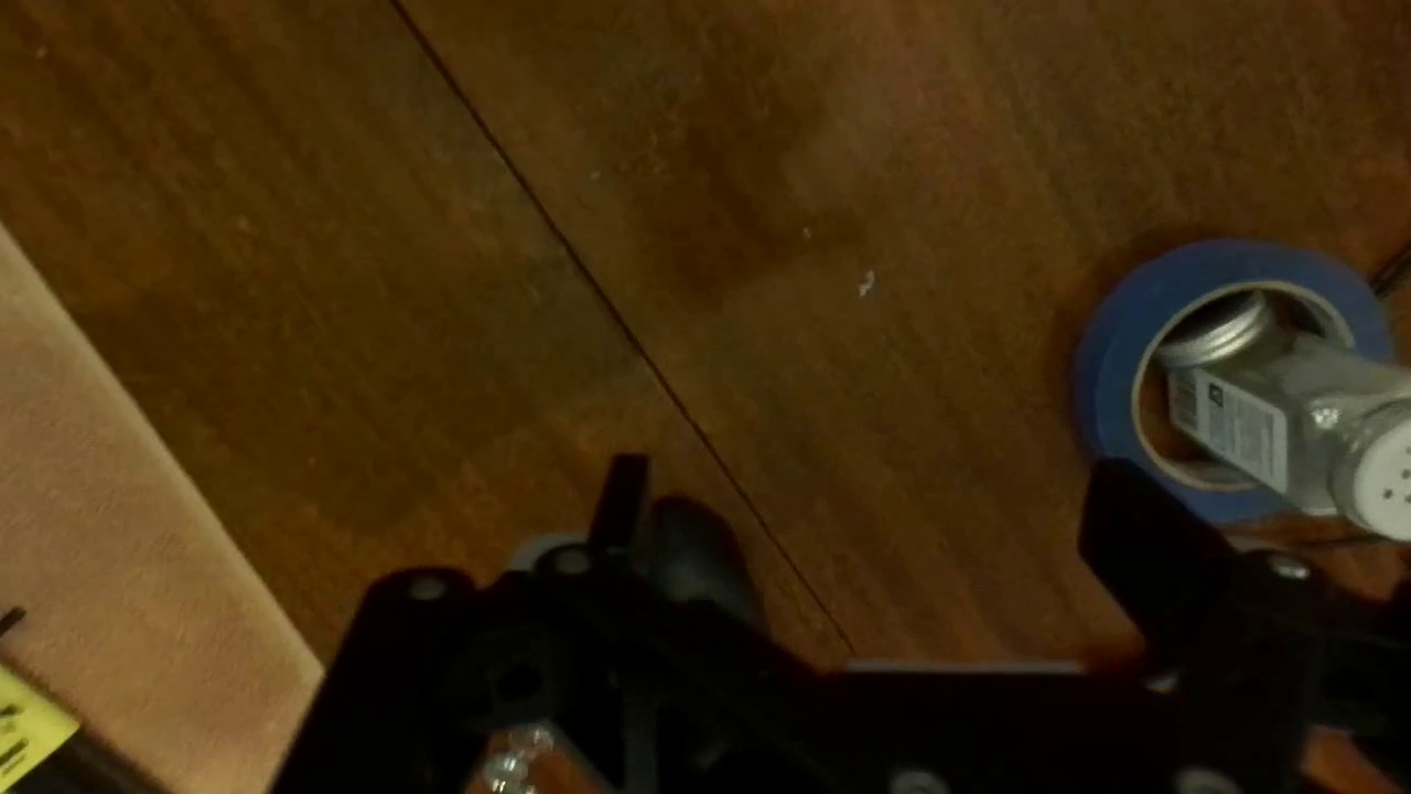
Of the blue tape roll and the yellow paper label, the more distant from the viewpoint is the yellow paper label.
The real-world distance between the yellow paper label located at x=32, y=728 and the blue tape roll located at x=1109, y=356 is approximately 19.1 inches.
